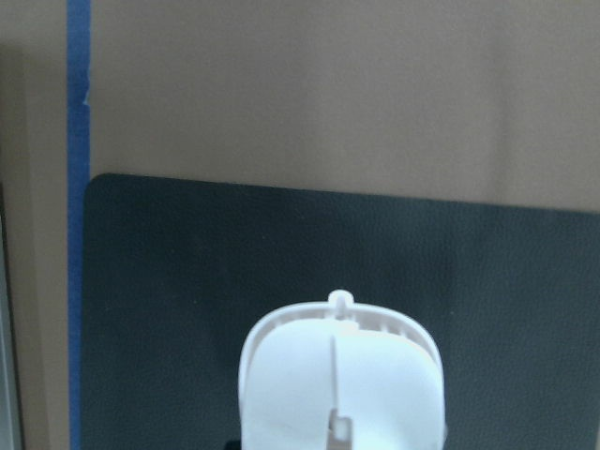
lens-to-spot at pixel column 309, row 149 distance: 168 millimetres
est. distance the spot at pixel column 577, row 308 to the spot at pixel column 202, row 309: 145 millimetres
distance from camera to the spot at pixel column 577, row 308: 163 millimetres
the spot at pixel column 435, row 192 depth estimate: 164 millimetres
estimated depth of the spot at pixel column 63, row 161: 179 millimetres
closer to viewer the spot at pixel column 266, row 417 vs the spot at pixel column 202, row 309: the spot at pixel column 266, row 417
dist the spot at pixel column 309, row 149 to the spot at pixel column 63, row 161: 102 millimetres
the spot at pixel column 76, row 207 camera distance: 180 millimetres
